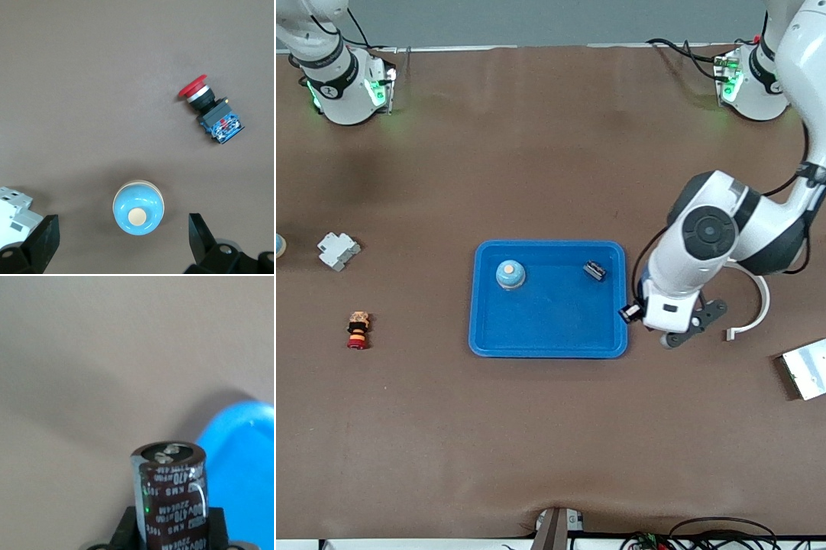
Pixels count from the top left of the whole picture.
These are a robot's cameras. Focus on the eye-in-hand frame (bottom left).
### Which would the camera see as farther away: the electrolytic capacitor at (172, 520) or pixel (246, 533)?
Pixel (246, 533).

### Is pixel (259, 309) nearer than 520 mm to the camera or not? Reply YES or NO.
YES.

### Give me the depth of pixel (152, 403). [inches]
10.5 in.

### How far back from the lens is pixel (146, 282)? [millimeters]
249 mm.

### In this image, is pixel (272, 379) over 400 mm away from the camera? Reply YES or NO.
NO.

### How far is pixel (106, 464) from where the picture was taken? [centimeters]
28.0 cm.

